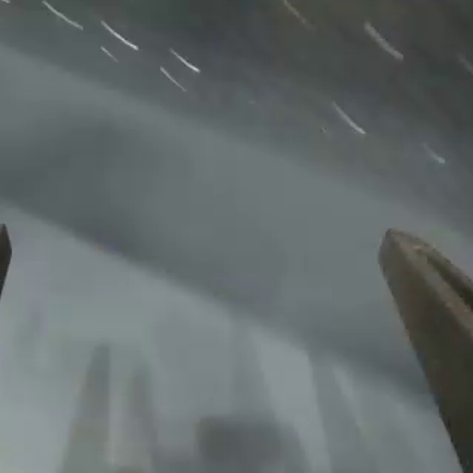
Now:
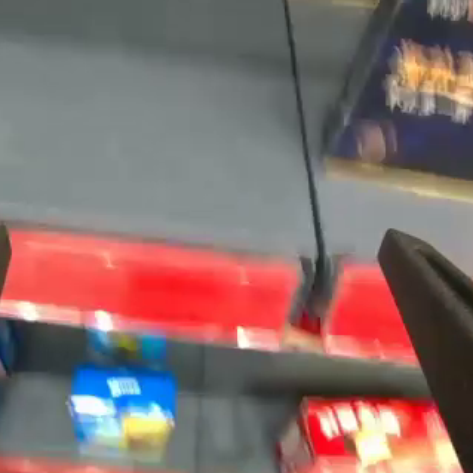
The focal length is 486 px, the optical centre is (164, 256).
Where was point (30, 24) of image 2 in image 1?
[205, 286]
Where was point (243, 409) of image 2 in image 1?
out of view
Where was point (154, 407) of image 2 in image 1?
out of view
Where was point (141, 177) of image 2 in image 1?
out of view
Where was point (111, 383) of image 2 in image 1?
out of view
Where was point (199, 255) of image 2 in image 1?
out of view
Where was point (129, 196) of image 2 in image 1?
out of view
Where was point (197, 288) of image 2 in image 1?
out of view
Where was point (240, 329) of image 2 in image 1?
out of view
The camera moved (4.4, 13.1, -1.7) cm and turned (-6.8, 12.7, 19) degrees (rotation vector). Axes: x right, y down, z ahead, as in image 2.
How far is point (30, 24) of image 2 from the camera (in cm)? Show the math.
Match in image 1: (205, 286)
Lens distortion: small
With the camera's turn undone = (205, 286) rotated by (6.8, -12.7, -19) degrees = (97, 232)
Parallax in y = 232 - 24 = 208 px
Pixels from centre = 232 - 256 = -24 px
Depth = (focal length * move down - pixels from centre * move ahead) / parallax = (486 * 13.1 - (-24) * (-1.7)) / 208 = (6366.6 - 40.8) / 208 = 6325.8 / 208 = 30.4 cm
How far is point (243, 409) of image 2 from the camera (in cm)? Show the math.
Match in image 1: out of view, so can't triangulate
Depth: about 55.9 cm
